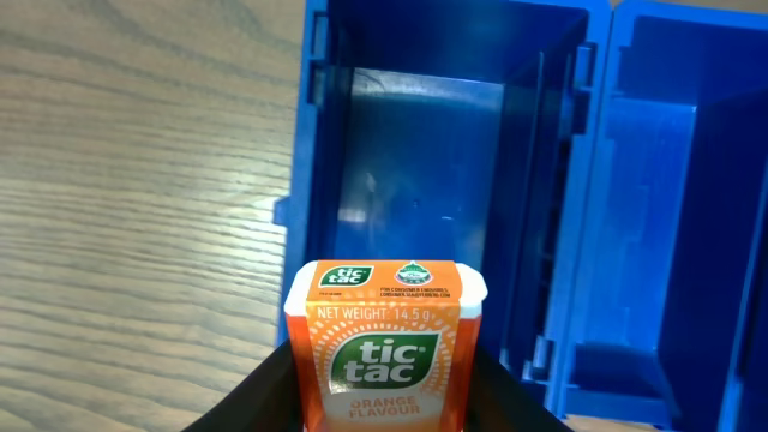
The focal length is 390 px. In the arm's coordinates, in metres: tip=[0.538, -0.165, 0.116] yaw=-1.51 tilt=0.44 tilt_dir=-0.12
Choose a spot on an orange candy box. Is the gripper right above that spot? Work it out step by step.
Orange candy box: at (387, 342)
Spot straight below the gripper: (376, 360)
Gap right in the picture ≈ 0.001 m
Gap up in the picture ≈ 0.012 m
Picture right, in the arm's axes = (cos(yaw), sin(yaw)) = (cos(-1.51), sin(-1.51)) = (0.061, -0.998)
Picture up, in the arm's axes = (-sin(yaw), cos(yaw)) = (0.998, 0.061)
Move = gap right × picture right + gap up × picture up = 0.001 × (0.061, -0.998) + 0.012 × (0.998, 0.061) = (0.012, 0.000) m
Goal = tip + move = (0.538, -0.165) + (0.012, 0.000) = (0.550, -0.165) m
Distance to move = √(0.012² + 0.000²) = 0.012 m
Lined up (within 0.02 m)? 0.012 < 0.02, so yes
